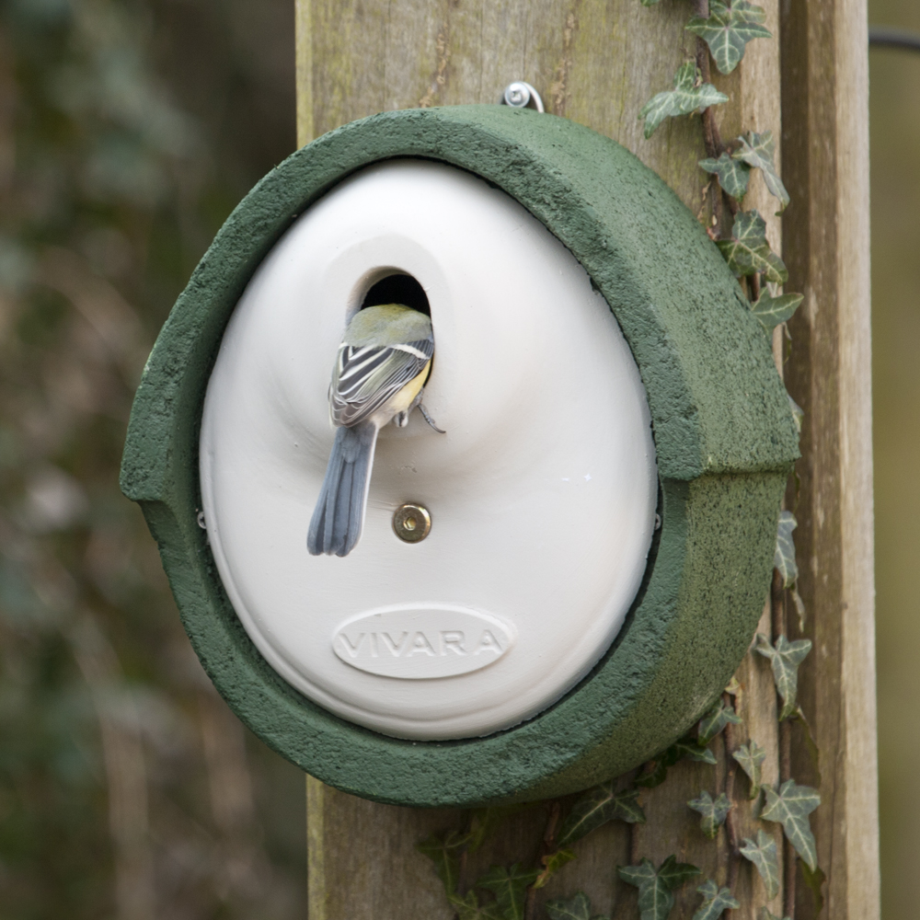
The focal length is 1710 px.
- need width of the green woodcrete nest box frame
- 10.8 inches
- What's the camera depth reading for the green woodcrete nest box frame?
- 27.2 inches
- Not the length, the width: how wide is the white curved dome?
- 7.1 inches
- The bird: how wide?
- 1.8 inches
